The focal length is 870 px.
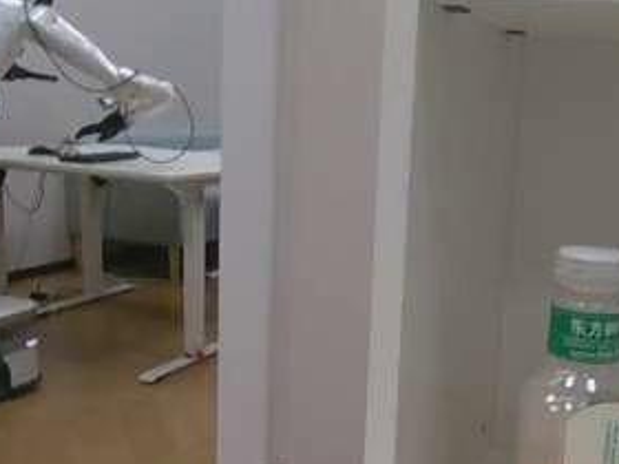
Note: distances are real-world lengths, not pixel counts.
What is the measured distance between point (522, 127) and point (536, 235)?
8.3 cm

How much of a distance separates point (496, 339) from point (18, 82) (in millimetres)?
3869

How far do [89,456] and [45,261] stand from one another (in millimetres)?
2114

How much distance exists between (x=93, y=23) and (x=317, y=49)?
4.22 meters

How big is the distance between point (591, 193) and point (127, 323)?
3.28m

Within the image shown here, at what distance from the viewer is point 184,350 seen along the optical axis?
3394 mm

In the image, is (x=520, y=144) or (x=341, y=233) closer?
(x=520, y=144)

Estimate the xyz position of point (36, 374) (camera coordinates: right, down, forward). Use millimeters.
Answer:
(-883, 472, 2978)

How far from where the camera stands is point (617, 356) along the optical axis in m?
0.44

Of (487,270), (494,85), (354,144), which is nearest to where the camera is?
(494,85)

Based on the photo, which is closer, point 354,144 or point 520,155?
point 520,155

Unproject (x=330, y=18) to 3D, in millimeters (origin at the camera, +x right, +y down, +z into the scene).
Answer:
(19, -172, 723)

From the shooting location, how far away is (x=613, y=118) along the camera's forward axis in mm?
622

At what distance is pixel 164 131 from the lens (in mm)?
3332

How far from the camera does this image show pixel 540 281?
660mm

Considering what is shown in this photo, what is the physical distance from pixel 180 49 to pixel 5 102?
4.614 feet

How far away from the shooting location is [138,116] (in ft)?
10.12

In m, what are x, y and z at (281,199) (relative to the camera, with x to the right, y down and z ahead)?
(-0.022, -0.027, 0.761)

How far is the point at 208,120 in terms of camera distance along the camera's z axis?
5.41m

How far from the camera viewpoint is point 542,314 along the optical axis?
66.3cm

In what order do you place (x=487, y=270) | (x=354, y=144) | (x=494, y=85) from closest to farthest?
(x=494, y=85)
(x=487, y=270)
(x=354, y=144)

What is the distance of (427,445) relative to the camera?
52.7 cm
